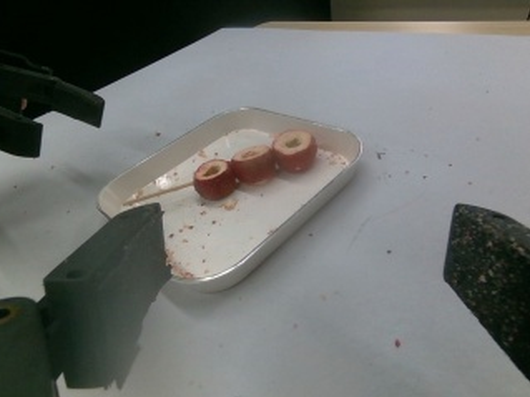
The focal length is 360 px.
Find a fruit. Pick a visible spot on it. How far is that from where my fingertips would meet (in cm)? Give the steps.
Where the fingertips would meet: at (300, 219), depth ≈ 11.2 cm
Fruit: at (253, 165), depth ≈ 23.7 cm
Ahead = object depth - fingertip depth = 23.7 - 11.2 = 12.5 cm
Right of the fingertips ≈ -2.1 cm
Down from the fingertips ≈ -2.8 cm
Distance = √(ahead² + right² + down²) = √(12.5² + (-2.1)² + (-2.8)²) = 13.0 cm
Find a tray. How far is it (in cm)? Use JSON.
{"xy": [225, 233], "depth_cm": 21.8}
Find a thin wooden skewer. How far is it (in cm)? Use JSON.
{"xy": [173, 188], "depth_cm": 27.1}
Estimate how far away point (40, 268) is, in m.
0.24
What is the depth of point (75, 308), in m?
0.06
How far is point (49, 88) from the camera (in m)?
0.27
